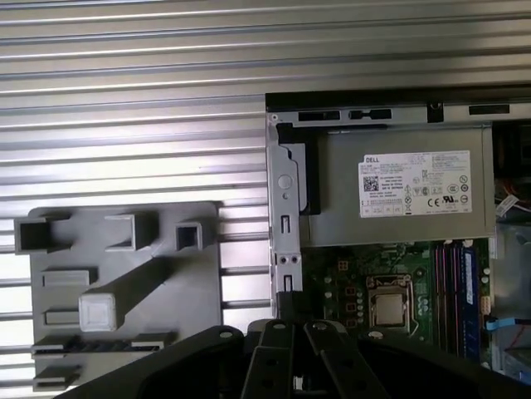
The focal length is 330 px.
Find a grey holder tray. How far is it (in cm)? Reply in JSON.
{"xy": [126, 276], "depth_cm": 28.9}
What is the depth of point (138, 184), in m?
0.379
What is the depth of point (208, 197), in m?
0.379
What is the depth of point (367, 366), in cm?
8.8
